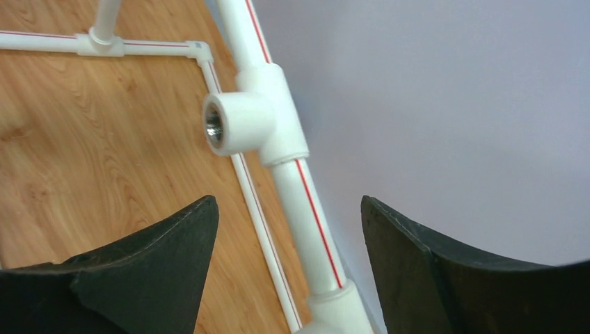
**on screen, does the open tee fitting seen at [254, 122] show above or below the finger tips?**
Above.

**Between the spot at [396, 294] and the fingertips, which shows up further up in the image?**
The fingertips.

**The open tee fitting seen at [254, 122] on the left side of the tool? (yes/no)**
Yes.

